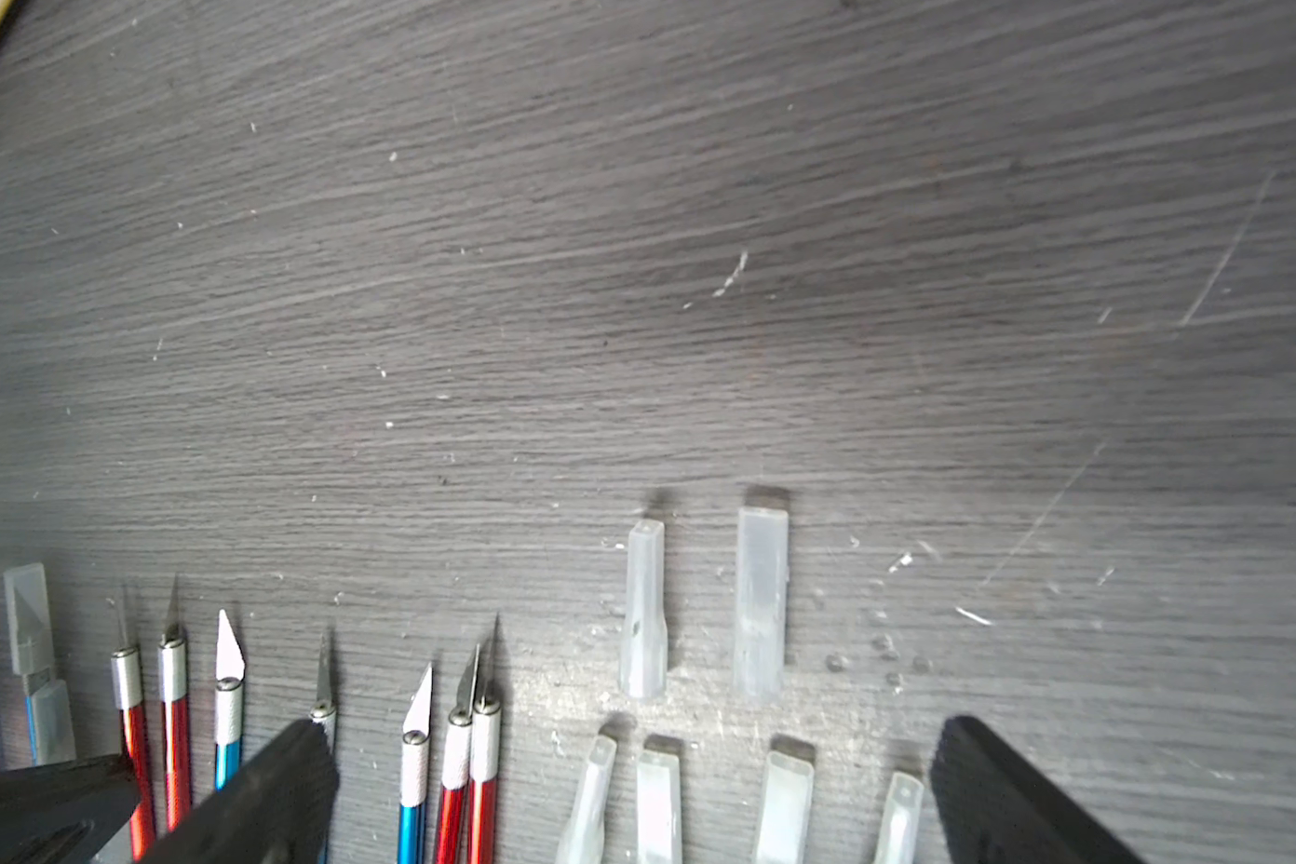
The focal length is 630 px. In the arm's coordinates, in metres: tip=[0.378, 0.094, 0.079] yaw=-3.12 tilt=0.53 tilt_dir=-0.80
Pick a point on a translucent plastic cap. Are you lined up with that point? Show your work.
Translucent plastic cap: pixel (642, 628)
Where the gripper would land: (743, 596)
Gap right in the picture ≈ -0.025 m
Gap up in the picture ≈ -0.011 m
Picture right, in the arm's axes = (cos(yaw), sin(yaw)) = (cos(-3.12), sin(-3.12)) = (-1.000, -0.022)
Picture up, in the arm's axes = (-sin(yaw), cos(yaw)) = (0.022, -1.000)
Move = gap right × picture right + gap up × picture up = -0.025 × (-1.000, -0.022) + (-0.011) × (0.022, -1.000) = (0.025, 0.012) m
New position = tip + move = (0.378, 0.094) + (0.025, 0.012) = (0.403, 0.106) m
Distance to move = √(0.025² + 0.012²) = 0.028 m
Lined up (within 0.02 m)? 0.028 ≥ 0.02, so no
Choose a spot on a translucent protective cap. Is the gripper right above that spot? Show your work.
Translucent protective cap: pixel (580, 845)
Where the gripper would land: (743, 596)
Gap right in the picture ≈ -0.045 m
Gap up in the picture ≈ -0.075 m
Picture right, in the arm's axes = (cos(yaw), sin(yaw)) = (cos(-3.12), sin(-3.12)) = (-1.000, -0.022)
Picture up, in the arm's axes = (-sin(yaw), cos(yaw)) = (0.022, -1.000)
Move = gap right × picture right + gap up × picture up = -0.045 × (-1.000, -0.022) + (-0.075) × (0.022, -1.000) = (0.043, 0.076) m
New position = tip + move = (0.378, 0.094) + (0.043, 0.076) = (0.421, 0.170) m
Distance to move = √(0.043² + 0.076²) = 0.087 m
Lined up (within 0.02 m)? 0.087 ≥ 0.02, so no
